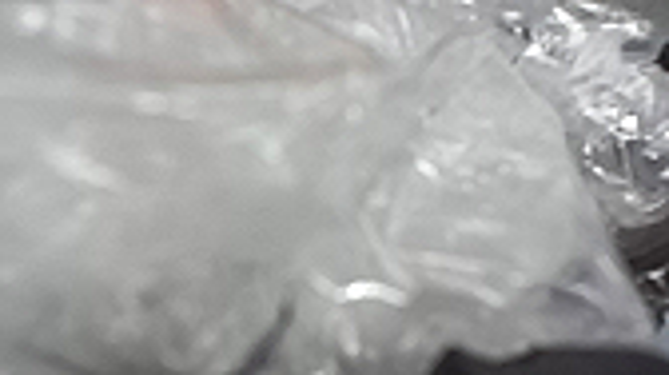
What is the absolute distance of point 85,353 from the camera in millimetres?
126

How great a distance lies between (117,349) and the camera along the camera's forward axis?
12.8 centimetres

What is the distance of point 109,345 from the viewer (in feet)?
0.42

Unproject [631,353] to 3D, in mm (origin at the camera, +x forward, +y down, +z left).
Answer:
(87, 40, -71)

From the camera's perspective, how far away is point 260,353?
133 mm

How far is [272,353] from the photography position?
0.13 m

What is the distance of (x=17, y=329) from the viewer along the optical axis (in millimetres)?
131

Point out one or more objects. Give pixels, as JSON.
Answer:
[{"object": "trash bag", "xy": [479, 201]}]

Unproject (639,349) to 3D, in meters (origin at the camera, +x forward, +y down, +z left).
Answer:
(0.089, 0.040, -0.075)

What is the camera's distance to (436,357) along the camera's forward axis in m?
0.10

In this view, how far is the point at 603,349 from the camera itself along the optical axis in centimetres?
8.8
